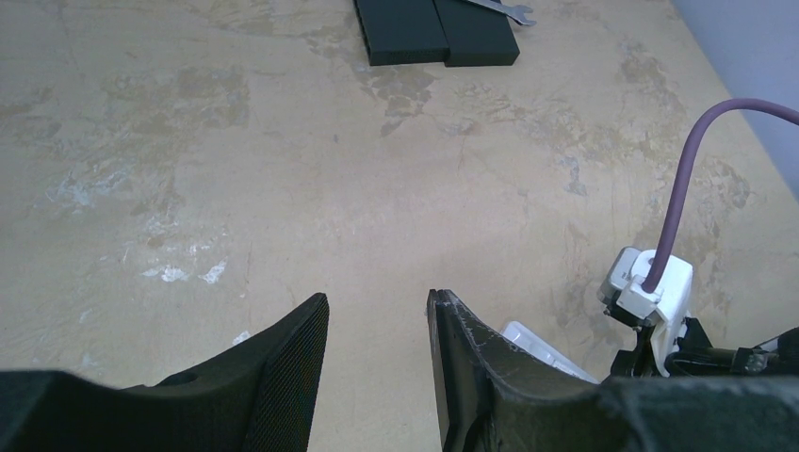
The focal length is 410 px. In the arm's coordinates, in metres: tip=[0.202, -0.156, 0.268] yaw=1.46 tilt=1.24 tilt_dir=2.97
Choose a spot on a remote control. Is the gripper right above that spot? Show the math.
Remote control: pixel (539, 346)
Going straight down, the gripper lands at: (343, 356)
Gap right in the picture ≈ 0.195 m
Gap up in the picture ≈ 0.014 m
Picture right, in the arm's axes = (cos(yaw), sin(yaw)) = (cos(1.46), sin(1.46)) = (0.111, 0.994)
Picture up, in the arm's axes = (-sin(yaw), cos(yaw)) = (-0.994, 0.111)
Move = gap right * picture right + gap up * picture up = 0.195 * (0.111, 0.994) + 0.014 * (-0.994, 0.111) = (0.008, 0.195) m
New position = tip + move = (0.202, -0.156) + (0.008, 0.195) = (0.210, 0.039) m
Length of the move = sqrt(0.008^2 + 0.195^2) = 0.195 m
Lined up (within 0.02 m)? 0.195 >= 0.02, so no
